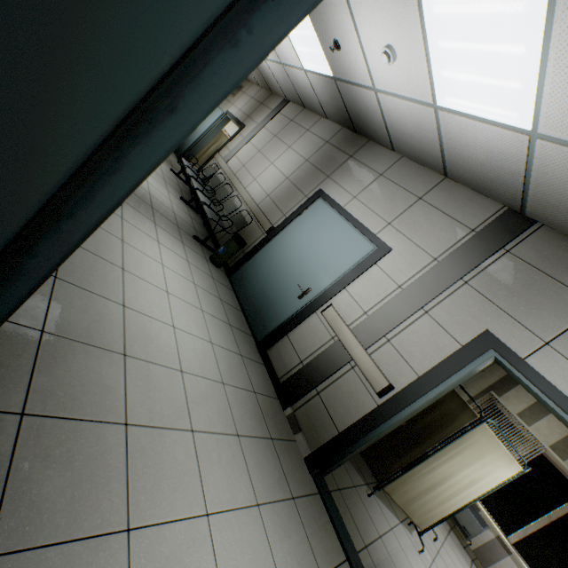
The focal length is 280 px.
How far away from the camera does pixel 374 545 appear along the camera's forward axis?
2918mm

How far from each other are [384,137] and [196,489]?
4636 mm

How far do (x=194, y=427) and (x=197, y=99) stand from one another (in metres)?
2.09

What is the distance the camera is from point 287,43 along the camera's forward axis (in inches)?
185

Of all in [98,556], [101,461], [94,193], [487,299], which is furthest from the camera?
[487,299]

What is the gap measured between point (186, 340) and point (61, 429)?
135 centimetres

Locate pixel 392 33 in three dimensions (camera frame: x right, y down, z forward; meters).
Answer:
(1.01, -2.34, 2.65)

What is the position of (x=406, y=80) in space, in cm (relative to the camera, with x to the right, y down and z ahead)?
(127, -210, 293)

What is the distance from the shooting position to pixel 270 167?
5957mm

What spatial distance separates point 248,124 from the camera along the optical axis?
24.7 ft

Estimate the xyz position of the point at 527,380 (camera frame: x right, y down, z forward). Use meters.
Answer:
(1.98, 0.78, 2.31)

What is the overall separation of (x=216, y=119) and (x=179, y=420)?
29.9 feet

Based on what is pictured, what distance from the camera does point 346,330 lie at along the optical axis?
3309 mm

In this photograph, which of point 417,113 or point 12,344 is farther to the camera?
point 417,113

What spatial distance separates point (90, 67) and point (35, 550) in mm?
1543

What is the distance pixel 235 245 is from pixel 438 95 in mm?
3280

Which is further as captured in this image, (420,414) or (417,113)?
(420,414)

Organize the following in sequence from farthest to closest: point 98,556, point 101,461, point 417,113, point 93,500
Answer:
point 417,113, point 101,461, point 93,500, point 98,556

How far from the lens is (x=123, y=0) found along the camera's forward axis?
37cm

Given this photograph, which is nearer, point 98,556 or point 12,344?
point 98,556

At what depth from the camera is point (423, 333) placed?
2898 mm

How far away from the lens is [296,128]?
611cm

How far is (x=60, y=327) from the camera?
5.60 feet
